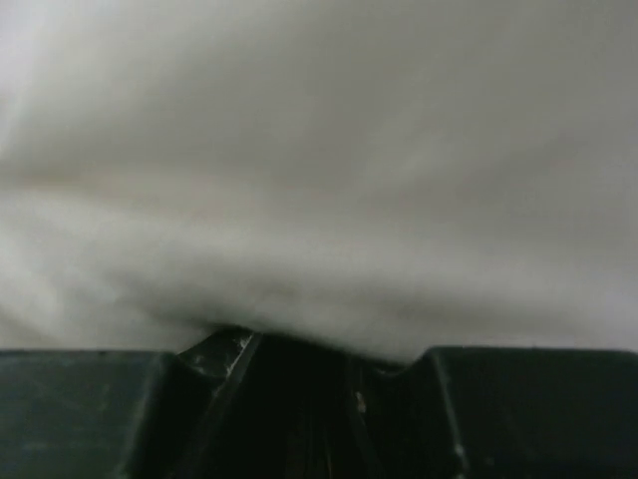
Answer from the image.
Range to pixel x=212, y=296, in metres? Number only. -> 0.104
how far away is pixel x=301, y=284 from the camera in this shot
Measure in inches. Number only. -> 4.0
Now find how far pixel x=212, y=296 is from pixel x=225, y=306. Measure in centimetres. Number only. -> 0.4
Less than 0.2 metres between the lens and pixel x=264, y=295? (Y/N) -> Y
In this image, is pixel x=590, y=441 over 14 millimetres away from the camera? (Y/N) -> Y
